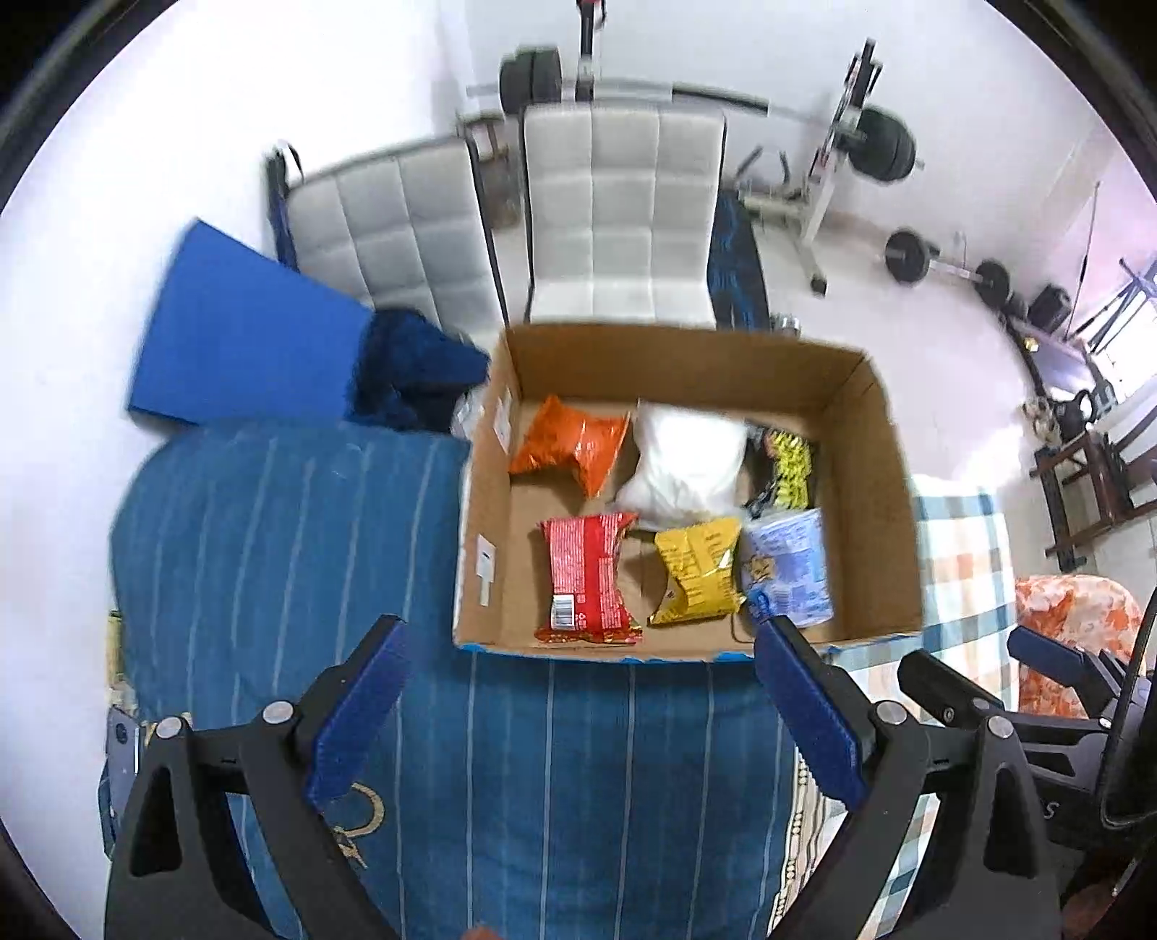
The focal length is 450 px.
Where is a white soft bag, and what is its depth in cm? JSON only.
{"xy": [688, 463], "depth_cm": 35.2}
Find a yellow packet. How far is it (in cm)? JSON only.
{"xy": [698, 572], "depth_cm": 32.6}
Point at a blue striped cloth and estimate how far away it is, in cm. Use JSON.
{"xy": [290, 550], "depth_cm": 35.9}
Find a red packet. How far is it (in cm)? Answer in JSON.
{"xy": [586, 579], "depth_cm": 33.3}
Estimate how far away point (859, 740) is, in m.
0.062
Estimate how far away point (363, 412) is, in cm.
69.6
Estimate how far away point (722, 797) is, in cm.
29.6
